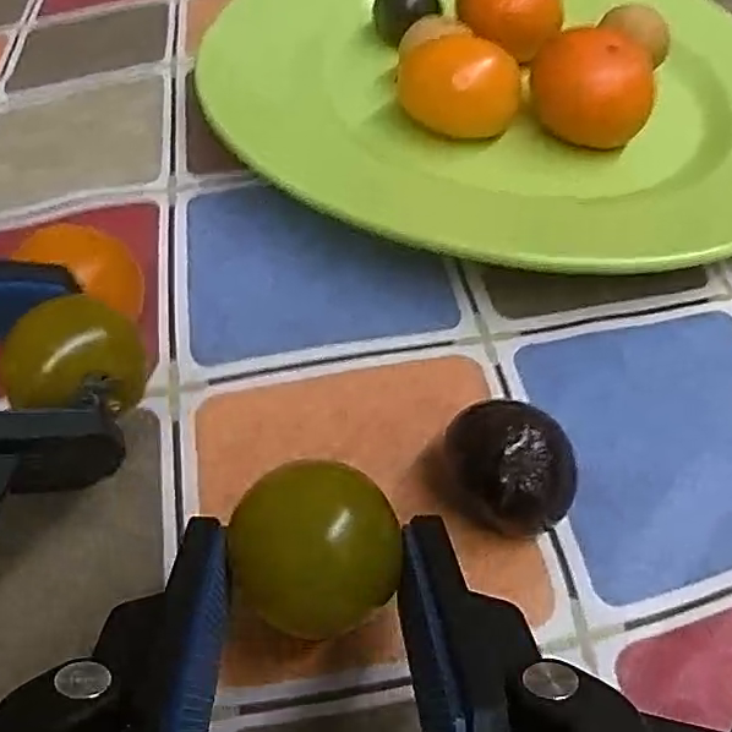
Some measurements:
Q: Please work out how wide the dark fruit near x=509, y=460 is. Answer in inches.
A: 1.0 in
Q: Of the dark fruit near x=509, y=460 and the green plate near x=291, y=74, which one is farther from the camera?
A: The green plate
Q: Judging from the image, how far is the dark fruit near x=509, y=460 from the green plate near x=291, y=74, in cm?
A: 16.2 cm
